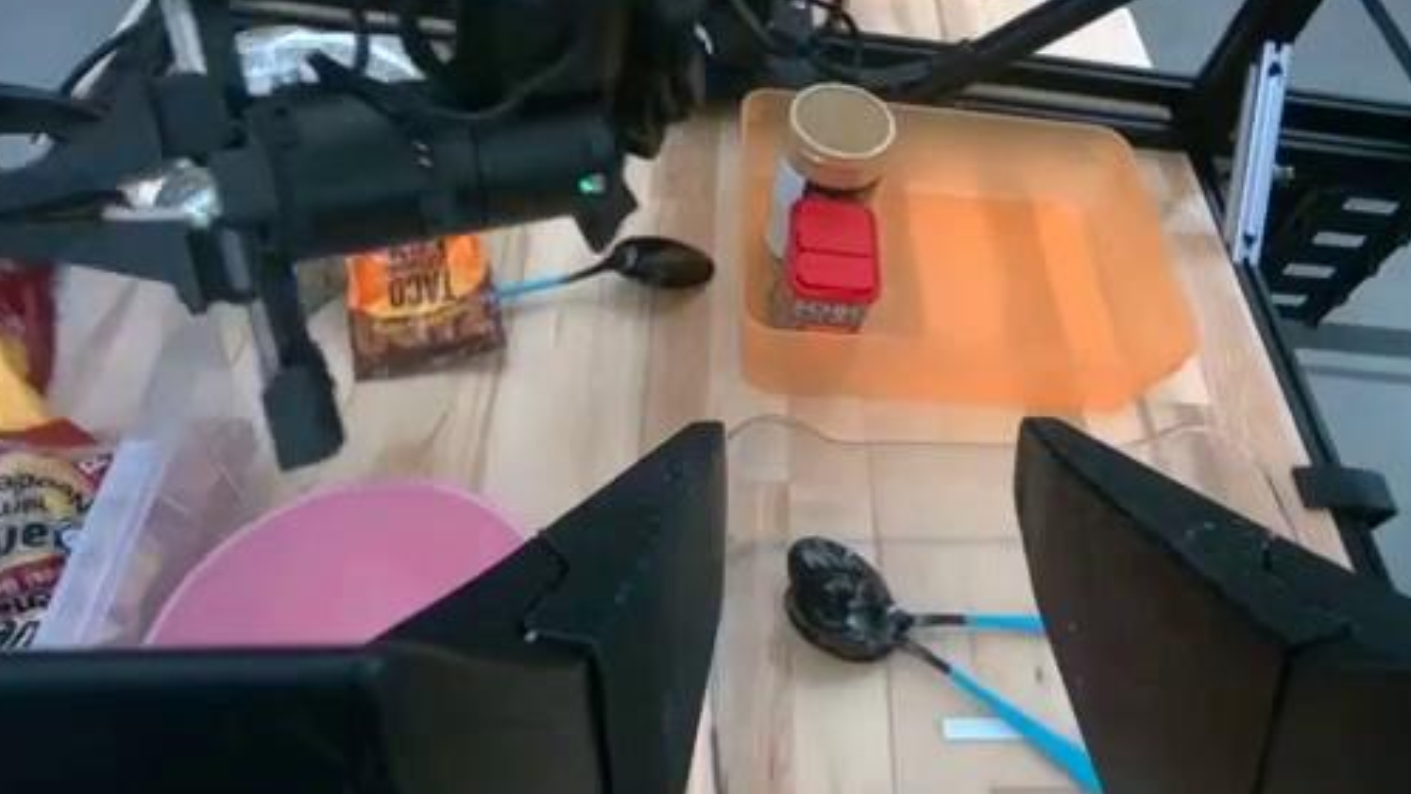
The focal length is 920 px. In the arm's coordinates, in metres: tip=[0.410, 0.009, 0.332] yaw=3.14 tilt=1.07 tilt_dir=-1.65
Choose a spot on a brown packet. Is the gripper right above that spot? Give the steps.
Brown packet: at (415, 304)
Spot straight below the gripper: below the image
Gap right in the image ~ -0.180 m
Gap up in the image ~ 0.267 m
Image right, in the arm's axes = (cos(yaw), sin(yaw)) = (cos(3.14), sin(3.14)) = (-1.000, 0.002)
Image up, in the arm's axes = (-sin(yaw), cos(yaw)) = (-0.002, -1.000)
Move = gap right * image right + gap up * image up = -0.180 * (-1.000, 0.002) + 0.267 * (-0.002, -1.000) = (0.179, -0.267) m
Target = tip + move = (0.410, 0.009) + (0.179, -0.267) = (0.589, -0.258) m
Length of the move = sqrt(0.179**2 + (-0.267)**2) = 0.321 m
Lined up (within 0.02 m)? 0.321 >= 0.02, so no
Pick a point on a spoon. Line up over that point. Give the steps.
Spoon: at (638, 267)
Spot straight below the gripper: below the image
Gap right in the image ~ -0.065 m
Gap up in the image ~ 0.310 m
Image right, in the arm's axes = (cos(yaw), sin(yaw)) = (cos(3.14), sin(3.14)) = (-1.000, 0.002)
Image up, in the arm's axes = (-sin(yaw), cos(yaw)) = (-0.002, -1.000)
Move = gap right * image right + gap up * image up = -0.065 * (-1.000, 0.002) + 0.310 * (-0.002, -1.000) = (0.064, -0.310) m
Target = tip + move = (0.410, 0.009) + (0.064, -0.310) = (0.474, -0.301) m
Length of the move = sqrt(0.064**2 + (-0.310)**2) = 0.317 m
Lined up to begin with (within 0.02 m)? 0.317 >= 0.02, so no
